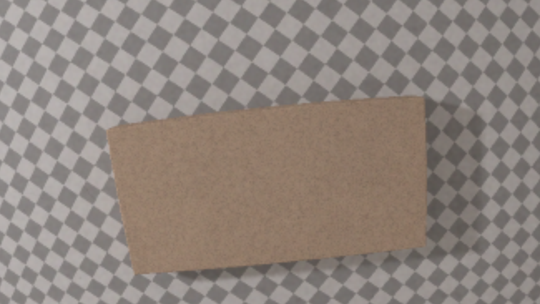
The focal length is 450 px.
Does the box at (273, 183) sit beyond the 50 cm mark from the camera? No.
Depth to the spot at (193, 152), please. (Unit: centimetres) 29.3 cm.
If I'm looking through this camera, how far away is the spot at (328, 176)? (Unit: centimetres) 29.8 cm.
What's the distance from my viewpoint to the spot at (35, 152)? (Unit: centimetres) 31.5 cm.
